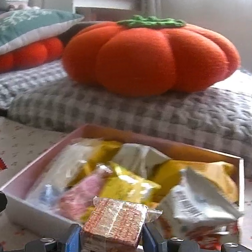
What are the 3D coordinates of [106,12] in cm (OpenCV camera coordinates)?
(-14.2, -94.2, 190.3)

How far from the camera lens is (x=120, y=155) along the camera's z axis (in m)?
0.31

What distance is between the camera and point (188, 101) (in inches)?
17.37

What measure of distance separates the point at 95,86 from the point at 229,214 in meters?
0.37

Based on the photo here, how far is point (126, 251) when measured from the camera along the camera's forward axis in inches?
4.61

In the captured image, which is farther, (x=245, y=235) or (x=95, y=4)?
(x=95, y=4)

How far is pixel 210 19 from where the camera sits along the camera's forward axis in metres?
1.91

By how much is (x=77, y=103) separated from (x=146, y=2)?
5.859ft

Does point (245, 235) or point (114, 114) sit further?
point (114, 114)

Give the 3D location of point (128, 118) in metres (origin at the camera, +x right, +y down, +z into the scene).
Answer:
(0.004, -0.013, 0.433)

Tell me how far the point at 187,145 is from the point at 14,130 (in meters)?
0.35

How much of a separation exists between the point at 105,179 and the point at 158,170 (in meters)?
0.08

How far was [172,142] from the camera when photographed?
0.36 m

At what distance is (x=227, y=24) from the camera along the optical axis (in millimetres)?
1870

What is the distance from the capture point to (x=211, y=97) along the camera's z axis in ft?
1.53

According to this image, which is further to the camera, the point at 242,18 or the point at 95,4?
the point at 242,18

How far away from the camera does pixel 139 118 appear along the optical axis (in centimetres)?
42.7
